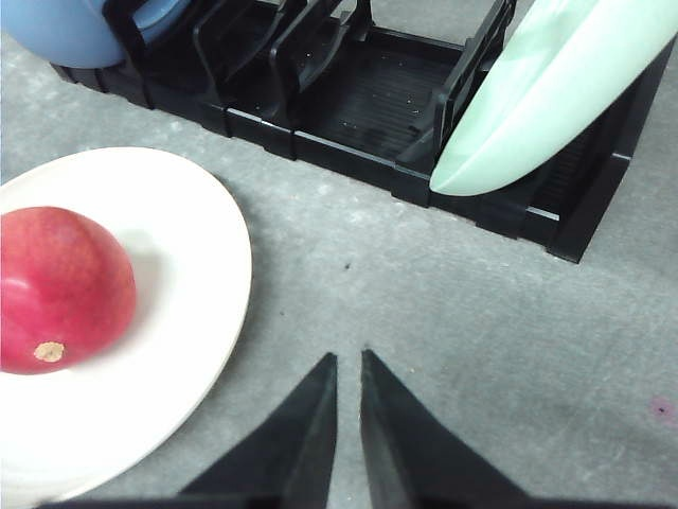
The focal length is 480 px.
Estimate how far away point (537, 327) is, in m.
0.233
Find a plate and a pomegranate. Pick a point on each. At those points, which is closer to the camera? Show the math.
Plate: pixel (81, 423), depth: about 23.7 cm
Pomegranate: pixel (69, 292), depth: about 20.7 cm
Depths: 20.7 < 23.7
Closer: pomegranate
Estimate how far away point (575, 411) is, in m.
0.212
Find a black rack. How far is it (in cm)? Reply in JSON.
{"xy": [354, 98], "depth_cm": 31.9}
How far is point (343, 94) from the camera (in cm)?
32.1
